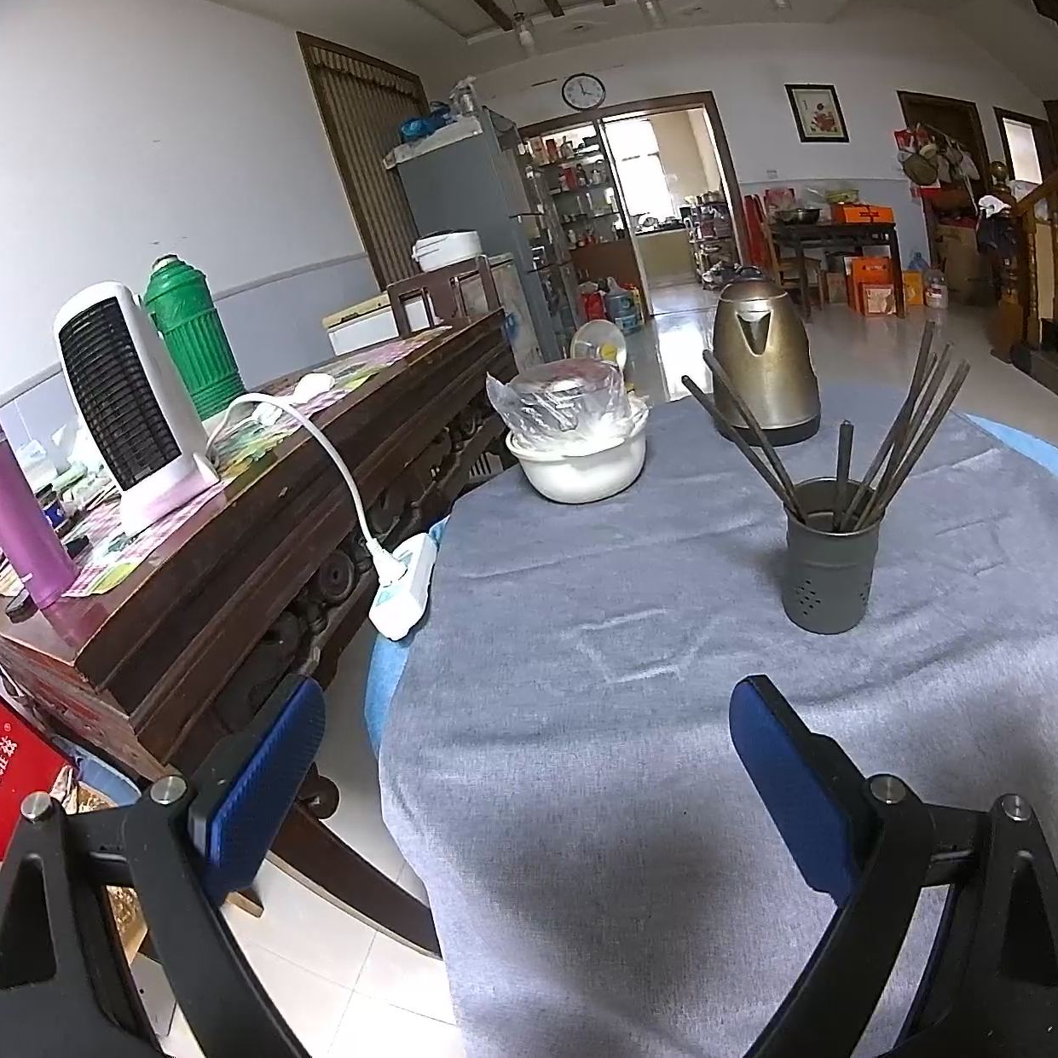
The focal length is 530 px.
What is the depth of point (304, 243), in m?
1.842
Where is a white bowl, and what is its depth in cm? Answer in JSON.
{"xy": [564, 478], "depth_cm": 61.0}
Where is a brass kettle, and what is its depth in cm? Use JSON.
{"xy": [759, 328], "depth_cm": 56.1}
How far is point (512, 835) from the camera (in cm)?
30.1
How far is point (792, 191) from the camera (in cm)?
328.9
